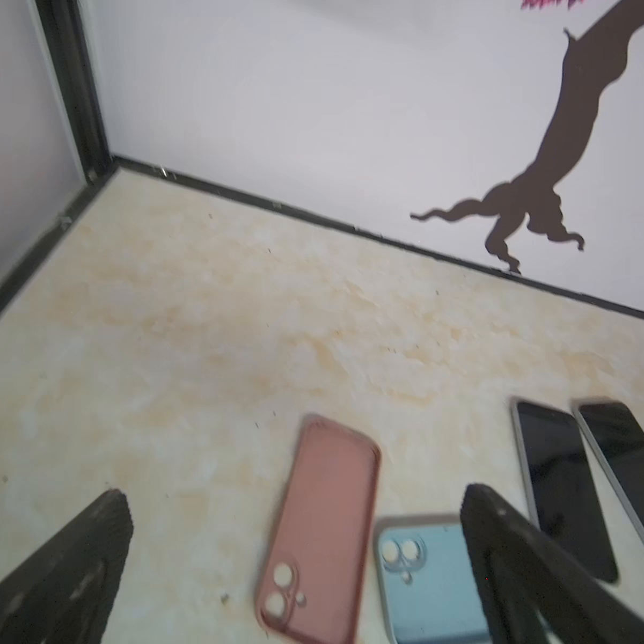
- remaining end effector advance to the pink case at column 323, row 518: 13 centimetres.
- fingertip-to-pink case lateral offset: 3 centimetres right.
- the pink case up/down offset (gripper frame): 19 centimetres down.
